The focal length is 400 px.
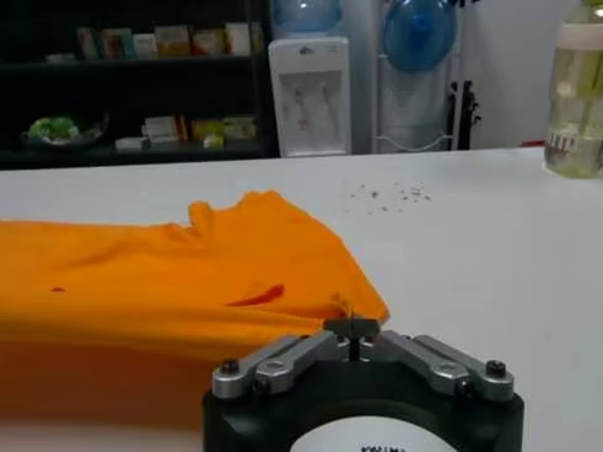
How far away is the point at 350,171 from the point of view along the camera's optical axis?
1.997 ft

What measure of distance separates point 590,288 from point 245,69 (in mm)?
1790

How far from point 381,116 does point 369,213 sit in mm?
1538

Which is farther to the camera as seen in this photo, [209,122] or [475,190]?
[209,122]

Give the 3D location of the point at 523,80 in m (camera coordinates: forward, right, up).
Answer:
(1.763, 1.018, 0.666)

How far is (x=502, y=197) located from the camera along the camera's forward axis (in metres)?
0.494

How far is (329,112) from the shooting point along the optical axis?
1.595 m

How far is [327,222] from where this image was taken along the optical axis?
18.86 inches

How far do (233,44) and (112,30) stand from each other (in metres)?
0.653

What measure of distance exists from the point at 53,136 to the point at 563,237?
204.5 centimetres

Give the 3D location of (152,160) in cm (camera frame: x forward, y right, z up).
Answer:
(198.5, -71.0, 31.5)

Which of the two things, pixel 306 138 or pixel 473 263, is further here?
pixel 306 138

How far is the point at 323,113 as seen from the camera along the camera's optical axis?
1602 millimetres

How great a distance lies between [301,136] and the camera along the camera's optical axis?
1656 mm

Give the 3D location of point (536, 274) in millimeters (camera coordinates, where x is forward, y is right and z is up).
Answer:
(359, 220, -45)

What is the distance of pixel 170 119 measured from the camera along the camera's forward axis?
1.930 metres

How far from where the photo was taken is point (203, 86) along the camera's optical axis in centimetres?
192.8

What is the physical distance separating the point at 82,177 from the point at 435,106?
1.627m

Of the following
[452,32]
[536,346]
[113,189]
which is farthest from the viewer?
[452,32]

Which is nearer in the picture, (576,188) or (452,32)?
(576,188)

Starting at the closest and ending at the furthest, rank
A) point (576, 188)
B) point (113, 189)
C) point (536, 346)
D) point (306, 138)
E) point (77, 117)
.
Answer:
point (536, 346) < point (576, 188) < point (113, 189) < point (306, 138) < point (77, 117)

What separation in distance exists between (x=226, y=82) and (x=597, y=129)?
1.688 m

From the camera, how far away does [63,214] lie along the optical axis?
1.852 ft
